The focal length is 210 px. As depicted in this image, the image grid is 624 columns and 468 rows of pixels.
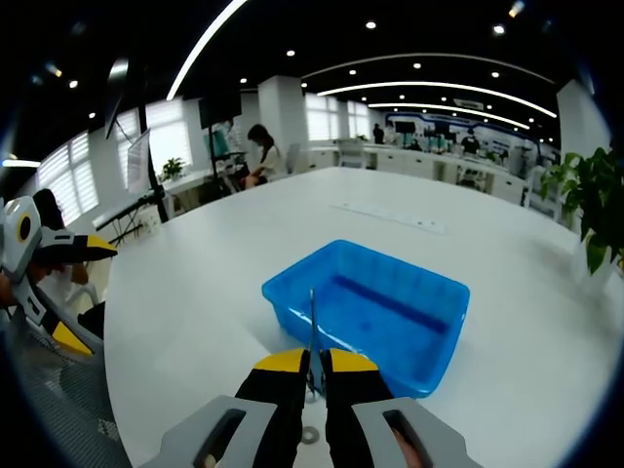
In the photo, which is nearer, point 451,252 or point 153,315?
point 153,315

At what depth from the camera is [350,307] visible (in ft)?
0.727

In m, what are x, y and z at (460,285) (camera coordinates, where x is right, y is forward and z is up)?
(0.139, 0.159, -0.034)

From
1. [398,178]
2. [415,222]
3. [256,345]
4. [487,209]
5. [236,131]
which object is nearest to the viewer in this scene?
[256,345]

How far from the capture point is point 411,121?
4216 mm

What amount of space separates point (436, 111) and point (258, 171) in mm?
5117

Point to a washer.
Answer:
(310, 433)

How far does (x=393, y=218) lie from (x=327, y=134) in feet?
18.571

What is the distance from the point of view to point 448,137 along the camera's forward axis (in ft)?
12.246

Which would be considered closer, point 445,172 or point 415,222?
point 415,222

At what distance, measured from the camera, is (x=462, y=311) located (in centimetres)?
13.3

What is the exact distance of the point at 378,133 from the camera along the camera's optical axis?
15.489ft

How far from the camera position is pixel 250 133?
183.0 cm

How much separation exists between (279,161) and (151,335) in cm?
218.6

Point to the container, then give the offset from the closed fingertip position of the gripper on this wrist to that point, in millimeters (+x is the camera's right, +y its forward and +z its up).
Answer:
[366, 312], offset (52, 87, -7)

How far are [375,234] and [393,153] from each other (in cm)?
245.0

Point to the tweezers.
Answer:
(312, 316)

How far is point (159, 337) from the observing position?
0.186 m

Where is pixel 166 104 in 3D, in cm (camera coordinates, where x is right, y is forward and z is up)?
(-296.8, 252.3, 290.5)

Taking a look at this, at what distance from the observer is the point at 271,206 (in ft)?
1.865
